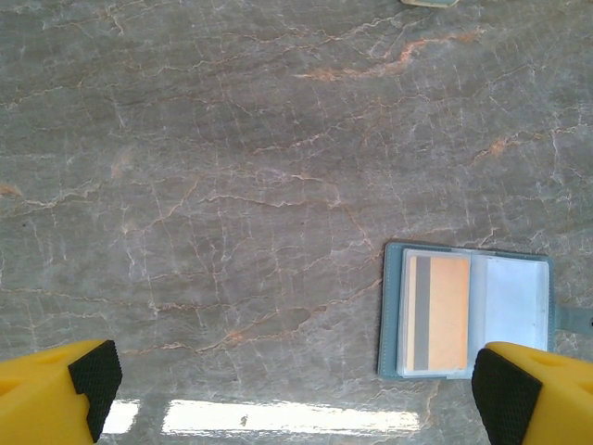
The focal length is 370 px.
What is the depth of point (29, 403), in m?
0.06
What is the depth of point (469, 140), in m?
0.31
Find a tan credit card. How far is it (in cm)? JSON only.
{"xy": [437, 278], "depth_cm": 28.4}
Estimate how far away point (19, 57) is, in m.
0.24
